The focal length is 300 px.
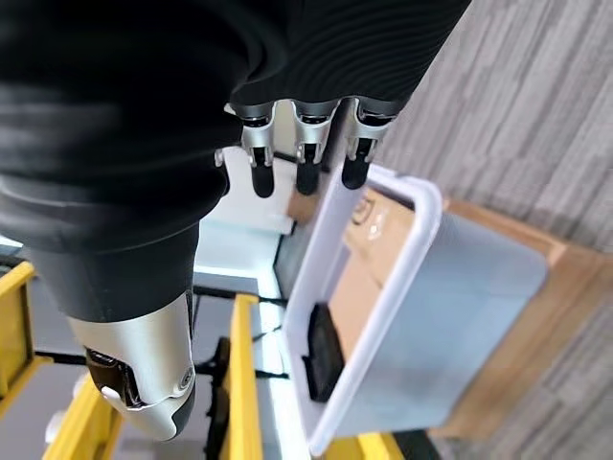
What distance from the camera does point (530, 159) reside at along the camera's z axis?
579mm

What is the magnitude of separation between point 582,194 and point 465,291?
309mm

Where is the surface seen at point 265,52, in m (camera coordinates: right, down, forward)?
(-0.005, -0.039, 0.061)

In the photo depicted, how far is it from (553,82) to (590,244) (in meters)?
0.307

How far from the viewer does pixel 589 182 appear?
1.578ft

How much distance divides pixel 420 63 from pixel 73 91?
0.272 feet

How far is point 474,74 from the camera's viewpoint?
729mm

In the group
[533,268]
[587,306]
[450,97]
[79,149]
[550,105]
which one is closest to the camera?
[79,149]

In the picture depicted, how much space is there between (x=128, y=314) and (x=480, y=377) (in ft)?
1.910

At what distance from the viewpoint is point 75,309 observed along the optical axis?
0.213 ft

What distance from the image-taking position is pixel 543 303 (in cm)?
43.2

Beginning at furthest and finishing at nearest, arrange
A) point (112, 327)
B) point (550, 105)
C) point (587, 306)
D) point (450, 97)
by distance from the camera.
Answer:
point (450, 97) → point (550, 105) → point (587, 306) → point (112, 327)

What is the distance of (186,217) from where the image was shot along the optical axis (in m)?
0.060

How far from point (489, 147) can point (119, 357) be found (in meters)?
0.801

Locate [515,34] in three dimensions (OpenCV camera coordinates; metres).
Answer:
(0.472, -0.444, 0.630)

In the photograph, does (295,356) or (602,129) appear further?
(295,356)

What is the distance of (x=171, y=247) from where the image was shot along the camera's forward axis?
6.5 centimetres

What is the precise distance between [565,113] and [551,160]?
81 mm

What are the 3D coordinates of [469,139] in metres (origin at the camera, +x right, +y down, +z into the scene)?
(0.425, -0.251, 0.723)

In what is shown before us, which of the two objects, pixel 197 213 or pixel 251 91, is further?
pixel 251 91

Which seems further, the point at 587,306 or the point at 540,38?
the point at 540,38

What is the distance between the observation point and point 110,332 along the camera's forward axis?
6.9 cm

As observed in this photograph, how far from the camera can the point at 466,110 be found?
741 millimetres
